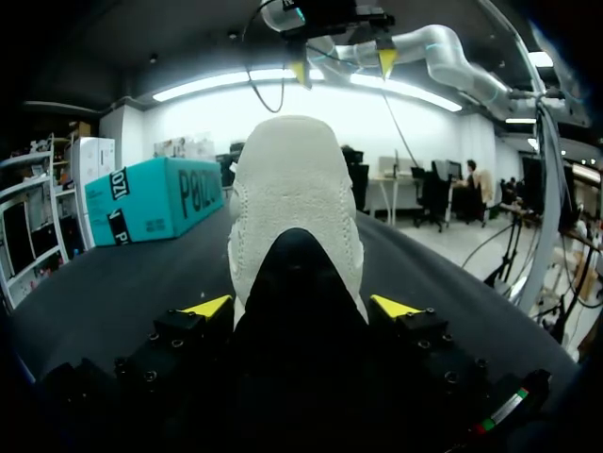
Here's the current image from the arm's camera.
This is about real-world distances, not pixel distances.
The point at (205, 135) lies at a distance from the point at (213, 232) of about 3.2 m.
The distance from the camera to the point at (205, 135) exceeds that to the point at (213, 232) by 2.4 m.
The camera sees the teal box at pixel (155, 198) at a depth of 0.3 m.
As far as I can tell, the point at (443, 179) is 2.1 m from the camera.
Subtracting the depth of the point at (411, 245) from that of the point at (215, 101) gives 2.4 m.
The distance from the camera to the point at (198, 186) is 0.5 m.
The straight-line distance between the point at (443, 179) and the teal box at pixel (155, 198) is 2.9 m.
